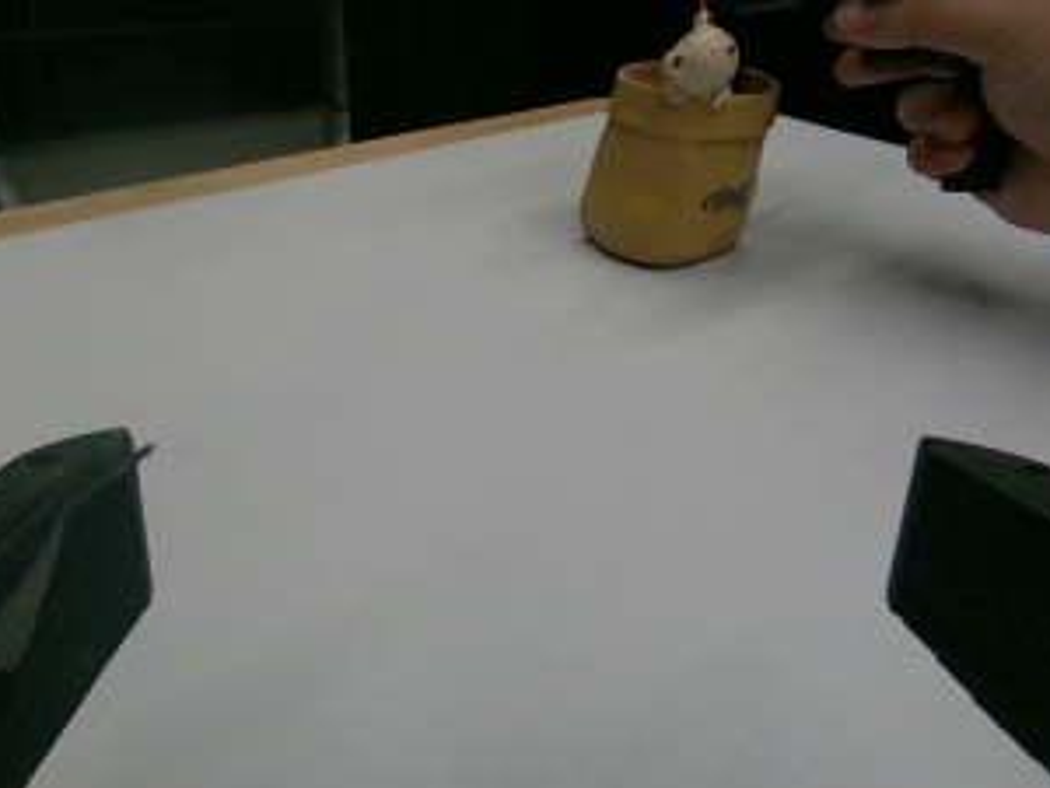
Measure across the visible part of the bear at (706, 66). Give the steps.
Real size: about 2.7 cm
Edges: (677, 44), (730, 84)
Apparent size = sqrt((730 - 677)^2 + (84 - 44)^2) = 66 px
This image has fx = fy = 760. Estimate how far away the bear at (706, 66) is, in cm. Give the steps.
Distance from the camera = focal length * real size / apparent size = 760 * 2.7 / 66 = 31.1 cm
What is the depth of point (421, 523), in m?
0.215
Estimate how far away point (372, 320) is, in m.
0.310
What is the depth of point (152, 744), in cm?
15.7
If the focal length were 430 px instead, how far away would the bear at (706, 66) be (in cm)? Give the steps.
Distance from the camera = focal length * real size / apparent size = 430 * 2.7 / 66 = 17.6 cm
